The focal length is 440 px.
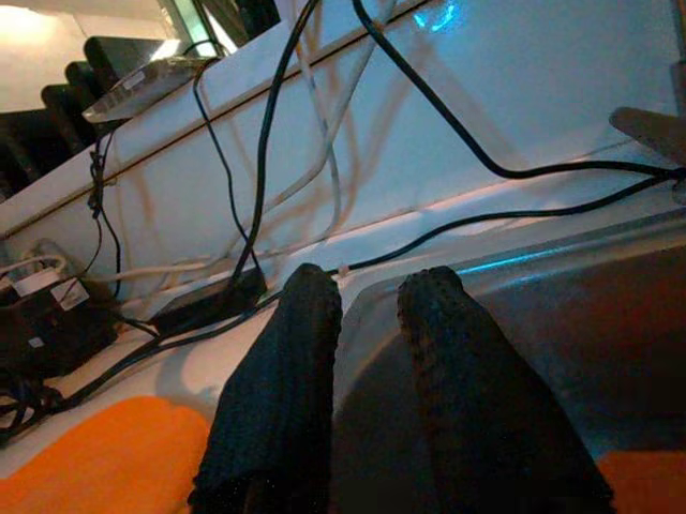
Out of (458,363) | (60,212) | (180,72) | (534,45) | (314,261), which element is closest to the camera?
(458,363)

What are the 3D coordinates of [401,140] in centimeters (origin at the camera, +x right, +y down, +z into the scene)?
(5.4, -10.2, 38.1)

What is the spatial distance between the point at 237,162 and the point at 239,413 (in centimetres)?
41.5

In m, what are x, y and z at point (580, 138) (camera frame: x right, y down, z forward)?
(0.187, -0.090, 0.330)

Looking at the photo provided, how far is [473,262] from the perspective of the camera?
1.066ft

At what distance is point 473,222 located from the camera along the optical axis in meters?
0.375

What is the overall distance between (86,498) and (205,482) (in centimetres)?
25.8

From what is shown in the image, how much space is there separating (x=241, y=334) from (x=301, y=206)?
0.473ft

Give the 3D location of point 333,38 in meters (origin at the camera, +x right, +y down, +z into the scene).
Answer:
(-0.006, -0.172, 0.336)

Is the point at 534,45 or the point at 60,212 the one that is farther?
the point at 60,212

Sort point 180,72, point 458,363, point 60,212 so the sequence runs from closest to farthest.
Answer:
point 458,363 < point 180,72 < point 60,212

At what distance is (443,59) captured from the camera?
0.340 m

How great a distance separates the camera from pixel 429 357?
0.077 metres

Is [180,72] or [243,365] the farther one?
[180,72]

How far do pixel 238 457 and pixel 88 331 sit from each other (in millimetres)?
618

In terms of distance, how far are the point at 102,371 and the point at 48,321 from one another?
110 millimetres

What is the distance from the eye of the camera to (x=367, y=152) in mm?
397

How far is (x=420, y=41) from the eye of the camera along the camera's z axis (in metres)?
0.340

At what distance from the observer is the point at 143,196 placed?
0.515m

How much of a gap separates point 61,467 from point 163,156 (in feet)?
1.042

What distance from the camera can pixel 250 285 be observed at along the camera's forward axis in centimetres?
46.2

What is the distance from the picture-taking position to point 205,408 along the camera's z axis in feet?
1.015

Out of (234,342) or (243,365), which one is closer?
(243,365)
